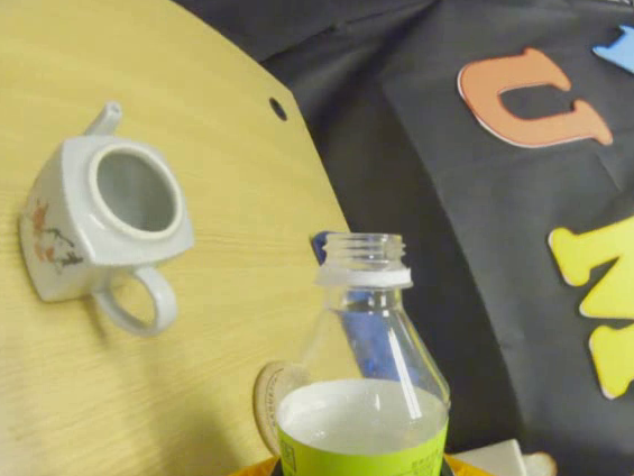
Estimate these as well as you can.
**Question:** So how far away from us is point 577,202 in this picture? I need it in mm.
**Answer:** 557 mm

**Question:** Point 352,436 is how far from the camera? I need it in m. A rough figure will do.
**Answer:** 0.09 m

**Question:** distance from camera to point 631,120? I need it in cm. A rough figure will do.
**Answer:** 56 cm

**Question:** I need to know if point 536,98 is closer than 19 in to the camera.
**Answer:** no

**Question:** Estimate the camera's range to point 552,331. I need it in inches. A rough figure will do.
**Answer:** 20 in

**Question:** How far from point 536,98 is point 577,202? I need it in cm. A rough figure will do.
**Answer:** 30 cm

